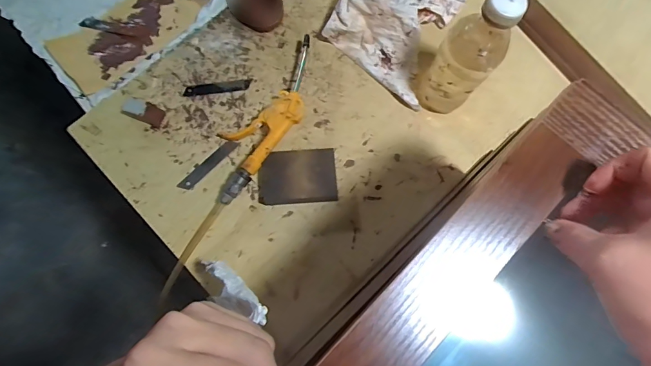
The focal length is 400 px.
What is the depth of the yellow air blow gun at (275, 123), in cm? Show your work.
Edge pixels: (308, 35), (218, 202)
Actual size ~ 26.1 cm
Apparent size = sqrt((308 - 218)**2 + (202 - 35)**2) = 190 px
Depth = focal length * actual size / apparent size = 400 * 26.1 / 190 = 54.9 cm
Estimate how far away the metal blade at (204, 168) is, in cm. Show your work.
Edge pixels: (182, 188), (233, 141)
Actual size ~ 9.8 cm
Apparent size = sqrt((233 - 182)**2 + (188 - 141)**2) = 69 px
Depth = focal length * actual size / apparent size = 400 * 9.8 / 69 = 56.8 cm
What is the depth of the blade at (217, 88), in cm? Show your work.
Edge pixels: (183, 92), (250, 84)
Actual size ~ 9.9 cm
Apparent size = sqrt((250 - 183)**2 + (92 - 84)**2) = 67 px
Depth = focal length * actual size / apparent size = 400 * 9.9 / 67 = 59.1 cm
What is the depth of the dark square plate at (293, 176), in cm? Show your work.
Edge pixels: (258, 176), (336, 177)
Actual size ~ 10.6 cm
Apparent size = sqrt((336 - 258)**2 + (177 - 176)**2) = 78 px
Depth = focal length * actual size / apparent size = 400 * 10.6 / 78 = 54.4 cm
